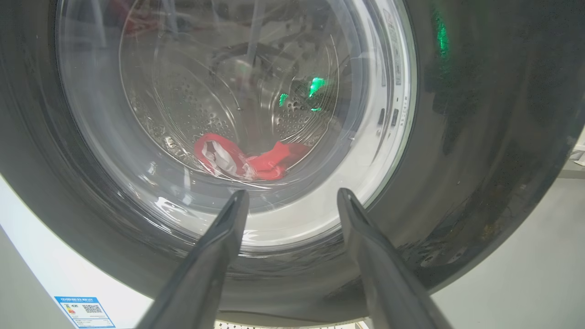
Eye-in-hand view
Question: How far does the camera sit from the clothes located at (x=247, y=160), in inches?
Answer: 14 in.

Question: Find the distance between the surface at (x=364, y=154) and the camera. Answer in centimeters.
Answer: 32 cm.

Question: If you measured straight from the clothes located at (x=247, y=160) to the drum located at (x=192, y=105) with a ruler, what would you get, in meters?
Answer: 0.11 m.

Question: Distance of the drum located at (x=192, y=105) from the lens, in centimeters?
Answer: 32 cm.

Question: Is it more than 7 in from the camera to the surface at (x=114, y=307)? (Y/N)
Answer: Y.

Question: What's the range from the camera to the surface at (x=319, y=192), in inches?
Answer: 13 in.

